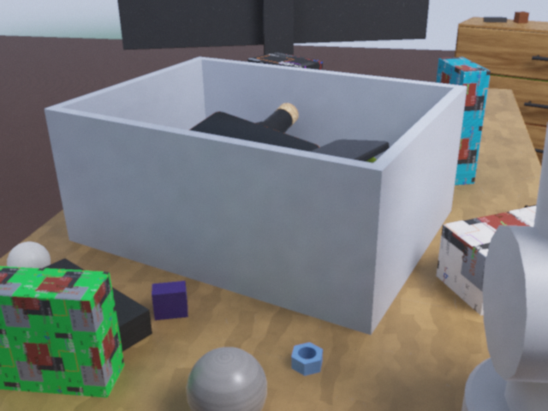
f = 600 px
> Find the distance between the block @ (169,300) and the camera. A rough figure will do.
0.59 m.
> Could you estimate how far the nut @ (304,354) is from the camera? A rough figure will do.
I'd estimate 0.54 m.
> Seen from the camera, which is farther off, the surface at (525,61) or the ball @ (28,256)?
The surface at (525,61) is the more distant one.
